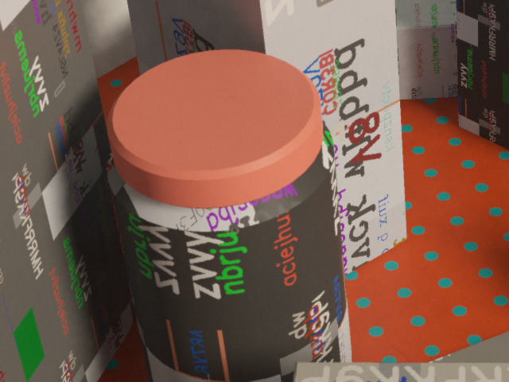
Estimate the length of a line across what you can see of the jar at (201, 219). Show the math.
Real size: about 7.3 cm
Opposite edges: (118, 227), (339, 208)
Apparent size = sqrt((339 - 118)^2 + (227 - 208)^2) = 222 px
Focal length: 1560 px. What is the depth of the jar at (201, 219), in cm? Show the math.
Distance = focal length * real size / apparent size = 1560 * 7.3 / 222 = 51.3 cm
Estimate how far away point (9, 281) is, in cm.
50.3
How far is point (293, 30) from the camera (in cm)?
52.8
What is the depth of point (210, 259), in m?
0.489
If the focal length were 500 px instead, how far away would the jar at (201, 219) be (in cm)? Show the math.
Distance = focal length * real size / apparent size = 500 * 7.3 / 222 = 16.4 cm
